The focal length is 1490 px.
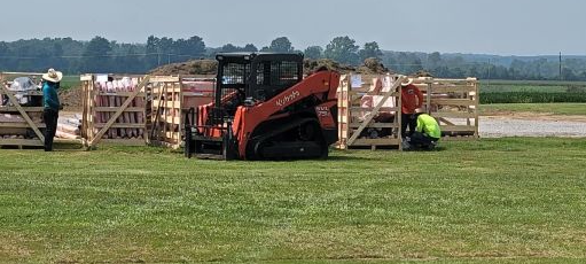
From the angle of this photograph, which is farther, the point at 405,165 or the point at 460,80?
the point at 460,80

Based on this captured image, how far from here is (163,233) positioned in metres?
15.6

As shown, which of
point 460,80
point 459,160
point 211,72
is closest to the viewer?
point 459,160

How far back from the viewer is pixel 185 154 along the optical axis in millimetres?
30038

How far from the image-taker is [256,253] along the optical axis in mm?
14236

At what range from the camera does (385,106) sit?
33.0 metres

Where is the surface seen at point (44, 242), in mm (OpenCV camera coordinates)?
(-2473, 1099, 14852)

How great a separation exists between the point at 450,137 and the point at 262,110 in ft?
33.8

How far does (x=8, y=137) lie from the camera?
32001 mm

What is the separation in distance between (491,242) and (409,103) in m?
17.9

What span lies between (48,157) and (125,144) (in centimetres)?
460

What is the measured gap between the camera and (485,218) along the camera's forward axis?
17330mm

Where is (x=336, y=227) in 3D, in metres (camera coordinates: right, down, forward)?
(0.48, 1.05, 16.36)

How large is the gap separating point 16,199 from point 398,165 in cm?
999

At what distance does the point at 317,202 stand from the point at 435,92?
1896 cm

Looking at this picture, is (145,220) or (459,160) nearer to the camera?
(145,220)

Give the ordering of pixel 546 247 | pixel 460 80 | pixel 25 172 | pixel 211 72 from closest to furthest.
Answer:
pixel 546 247 < pixel 25 172 < pixel 460 80 < pixel 211 72

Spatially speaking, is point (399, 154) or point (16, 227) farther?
point (399, 154)

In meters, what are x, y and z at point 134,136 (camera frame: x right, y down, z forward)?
(-3.56, 0.09, 33.58)

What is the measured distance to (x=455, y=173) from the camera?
2452cm

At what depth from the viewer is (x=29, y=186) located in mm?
20579

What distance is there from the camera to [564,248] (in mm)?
15095

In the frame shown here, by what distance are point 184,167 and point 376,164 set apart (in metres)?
3.64
